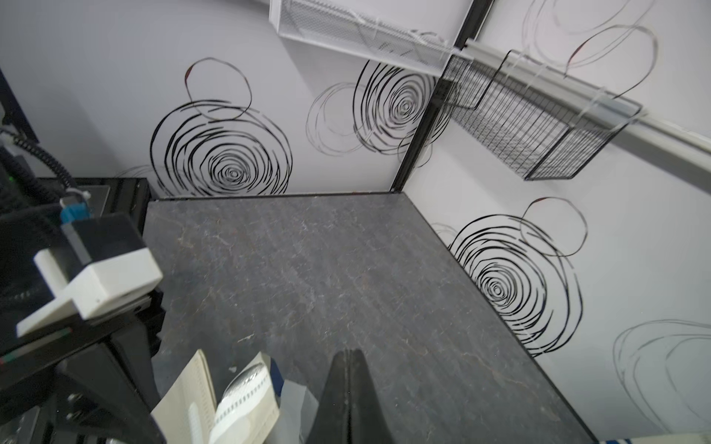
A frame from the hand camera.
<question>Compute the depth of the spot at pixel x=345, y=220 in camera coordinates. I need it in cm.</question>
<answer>66.6 cm</answer>
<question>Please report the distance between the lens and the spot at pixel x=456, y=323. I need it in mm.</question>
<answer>537 mm</answer>
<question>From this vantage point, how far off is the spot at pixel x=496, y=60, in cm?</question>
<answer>55.1 cm</answer>
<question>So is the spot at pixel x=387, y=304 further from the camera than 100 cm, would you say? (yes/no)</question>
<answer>No</answer>
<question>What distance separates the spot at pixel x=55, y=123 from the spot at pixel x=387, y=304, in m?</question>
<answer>0.702 m</answer>
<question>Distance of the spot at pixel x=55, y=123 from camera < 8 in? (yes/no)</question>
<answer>No</answer>
